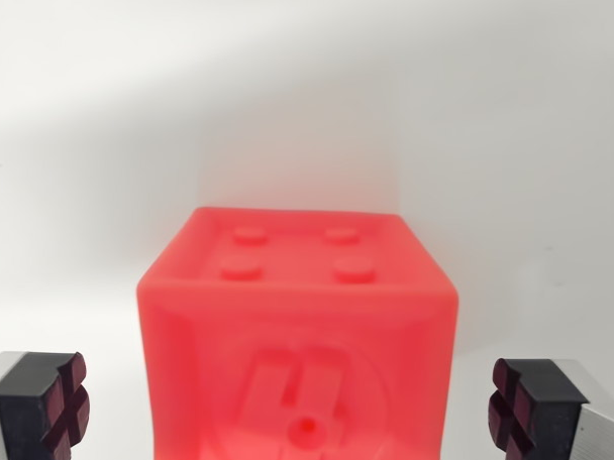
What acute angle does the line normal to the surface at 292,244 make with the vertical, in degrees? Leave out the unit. 90
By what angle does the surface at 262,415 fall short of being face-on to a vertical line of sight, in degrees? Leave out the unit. 2
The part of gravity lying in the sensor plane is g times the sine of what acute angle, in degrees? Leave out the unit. 16
